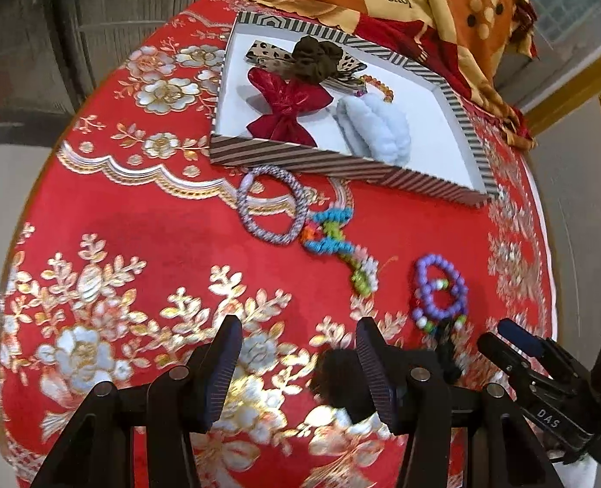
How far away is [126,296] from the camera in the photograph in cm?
14.7

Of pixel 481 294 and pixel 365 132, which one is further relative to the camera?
pixel 481 294

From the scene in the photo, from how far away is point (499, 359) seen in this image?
0.149 metres

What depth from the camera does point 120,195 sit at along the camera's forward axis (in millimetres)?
164

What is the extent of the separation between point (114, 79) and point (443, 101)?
0.444 meters

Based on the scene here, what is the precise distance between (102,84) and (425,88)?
0.445 metres

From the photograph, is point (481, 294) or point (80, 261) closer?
point (80, 261)

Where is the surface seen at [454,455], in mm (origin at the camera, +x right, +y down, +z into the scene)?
(168, 223, 182)

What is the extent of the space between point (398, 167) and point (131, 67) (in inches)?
10.87

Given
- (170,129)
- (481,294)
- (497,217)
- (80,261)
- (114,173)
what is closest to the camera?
(80,261)

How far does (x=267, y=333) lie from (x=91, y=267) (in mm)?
133

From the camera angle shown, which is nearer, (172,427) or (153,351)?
(172,427)

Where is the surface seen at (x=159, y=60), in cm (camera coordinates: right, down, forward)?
(-14.8, -19.9, 20.7)

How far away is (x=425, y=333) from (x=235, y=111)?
0.260 meters

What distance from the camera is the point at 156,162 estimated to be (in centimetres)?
18.1

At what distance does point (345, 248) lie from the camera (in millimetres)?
188

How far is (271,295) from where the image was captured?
179 millimetres

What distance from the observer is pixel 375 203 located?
0.234 meters

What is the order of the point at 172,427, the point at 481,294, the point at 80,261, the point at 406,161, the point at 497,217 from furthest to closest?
the point at 497,217
the point at 481,294
the point at 406,161
the point at 80,261
the point at 172,427

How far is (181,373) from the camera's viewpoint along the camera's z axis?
0.241ft

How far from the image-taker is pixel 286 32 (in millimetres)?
266

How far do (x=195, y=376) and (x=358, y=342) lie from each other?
7.0 cm

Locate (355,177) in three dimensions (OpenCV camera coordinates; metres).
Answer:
(0.048, -0.058, 0.226)
